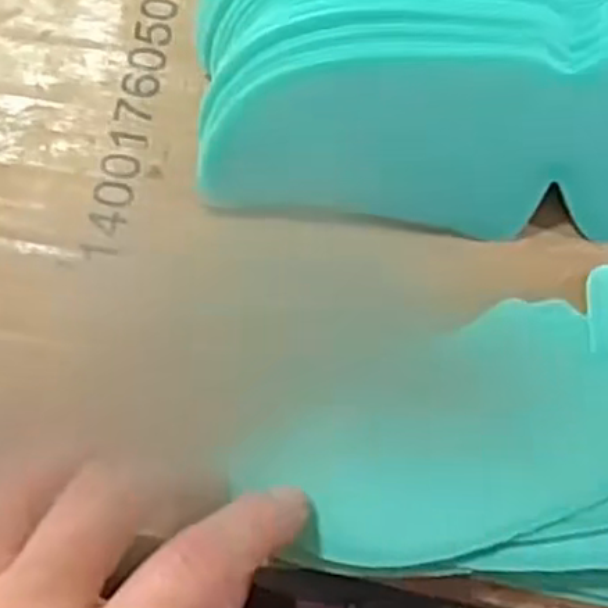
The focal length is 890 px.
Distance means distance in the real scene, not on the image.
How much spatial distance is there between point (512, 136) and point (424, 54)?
4.0cm

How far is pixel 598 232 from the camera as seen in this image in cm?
31.3

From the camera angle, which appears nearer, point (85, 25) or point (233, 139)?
point (233, 139)

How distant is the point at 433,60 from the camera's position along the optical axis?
0.966 feet

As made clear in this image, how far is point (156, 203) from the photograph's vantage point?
0.31 metres

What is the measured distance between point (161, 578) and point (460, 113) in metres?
0.17

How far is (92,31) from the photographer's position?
0.33 m

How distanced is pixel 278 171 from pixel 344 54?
0.05 m

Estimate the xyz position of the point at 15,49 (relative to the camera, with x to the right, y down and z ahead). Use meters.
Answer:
(-0.112, -0.099, 0.330)

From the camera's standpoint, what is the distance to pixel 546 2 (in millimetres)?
288

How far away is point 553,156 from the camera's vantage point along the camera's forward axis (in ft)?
0.99

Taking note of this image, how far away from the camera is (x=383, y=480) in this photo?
0.29 m

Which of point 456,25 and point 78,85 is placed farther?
point 78,85

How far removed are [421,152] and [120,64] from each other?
0.391 feet

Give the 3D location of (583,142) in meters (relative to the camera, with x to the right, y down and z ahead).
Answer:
(0.093, -0.055, 0.298)

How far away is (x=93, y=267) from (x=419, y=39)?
13.7cm

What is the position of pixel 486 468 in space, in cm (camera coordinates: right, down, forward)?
(5.6, 5.0, 29.2)

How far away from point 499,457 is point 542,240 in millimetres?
76

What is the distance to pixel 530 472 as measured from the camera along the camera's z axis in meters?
0.29

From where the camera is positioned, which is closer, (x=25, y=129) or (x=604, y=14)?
(x=604, y=14)

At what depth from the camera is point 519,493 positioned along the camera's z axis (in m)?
0.29
